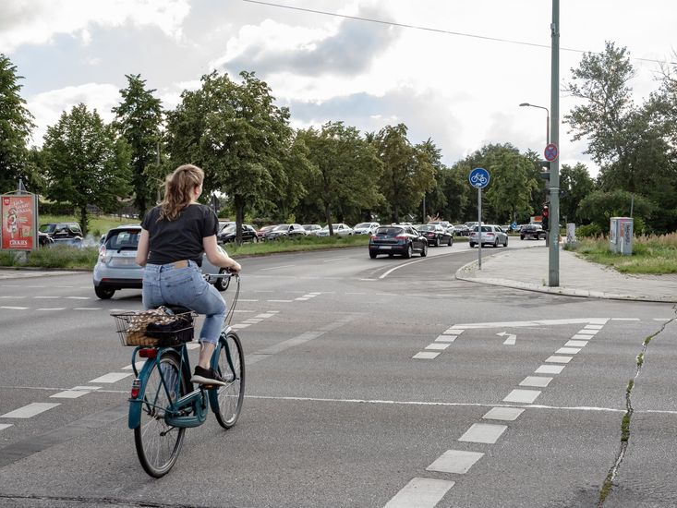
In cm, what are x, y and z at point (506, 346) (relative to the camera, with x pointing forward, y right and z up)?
(983, 200, -110)

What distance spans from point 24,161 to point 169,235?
5132cm

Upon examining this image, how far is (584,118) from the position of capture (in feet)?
210

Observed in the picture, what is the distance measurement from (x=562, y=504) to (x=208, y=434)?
8.42 ft

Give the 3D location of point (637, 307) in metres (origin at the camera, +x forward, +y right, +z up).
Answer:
(14.99, 5.44, -0.97)

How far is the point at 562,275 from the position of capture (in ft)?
76.2

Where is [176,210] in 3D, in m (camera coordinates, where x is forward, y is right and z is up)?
(5.10, -0.99, 0.27)

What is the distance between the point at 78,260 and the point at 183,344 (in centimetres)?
2523

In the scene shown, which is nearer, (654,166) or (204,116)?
(204,116)

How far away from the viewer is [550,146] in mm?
19383

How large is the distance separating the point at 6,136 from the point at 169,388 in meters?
51.4

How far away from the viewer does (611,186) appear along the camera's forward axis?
63.2 metres

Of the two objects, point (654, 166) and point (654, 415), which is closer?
point (654, 415)

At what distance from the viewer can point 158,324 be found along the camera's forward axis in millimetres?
4762

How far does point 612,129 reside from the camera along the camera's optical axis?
2496 inches

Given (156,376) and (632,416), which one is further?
(632,416)

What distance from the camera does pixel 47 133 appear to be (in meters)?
60.7

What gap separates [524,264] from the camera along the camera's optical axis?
29.5 meters

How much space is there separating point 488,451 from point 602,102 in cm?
6357

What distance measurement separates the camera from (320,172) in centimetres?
5243

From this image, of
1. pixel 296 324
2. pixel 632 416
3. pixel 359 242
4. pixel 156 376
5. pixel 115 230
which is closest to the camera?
pixel 156 376

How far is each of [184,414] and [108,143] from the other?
56.8 metres

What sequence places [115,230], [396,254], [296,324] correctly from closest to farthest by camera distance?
[296,324] → [115,230] → [396,254]
